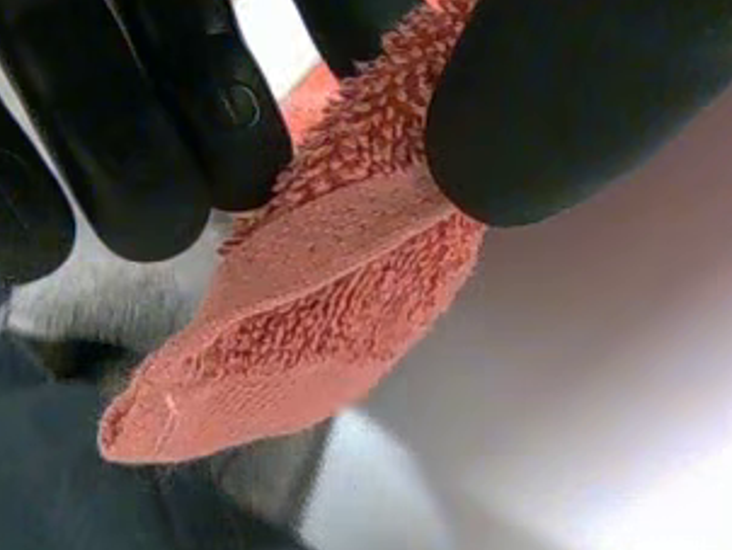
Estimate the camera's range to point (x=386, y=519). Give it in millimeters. 257
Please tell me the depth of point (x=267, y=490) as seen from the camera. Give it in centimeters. 27
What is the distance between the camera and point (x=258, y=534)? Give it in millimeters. 215
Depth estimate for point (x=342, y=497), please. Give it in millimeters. 268
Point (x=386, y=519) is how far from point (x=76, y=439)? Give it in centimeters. 9
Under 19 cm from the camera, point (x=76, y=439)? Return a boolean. false
